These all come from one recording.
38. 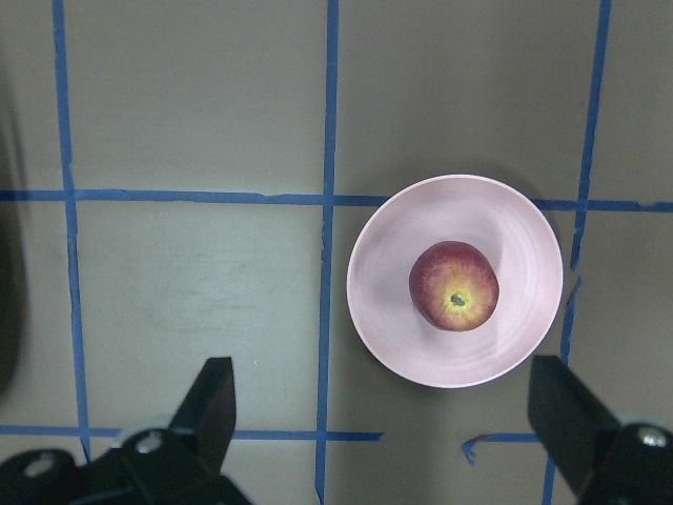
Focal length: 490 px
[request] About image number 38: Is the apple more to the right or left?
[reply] right
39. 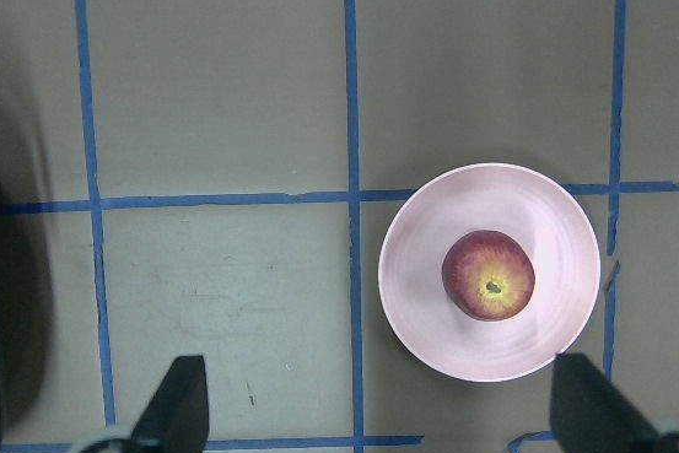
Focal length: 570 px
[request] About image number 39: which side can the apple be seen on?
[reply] right
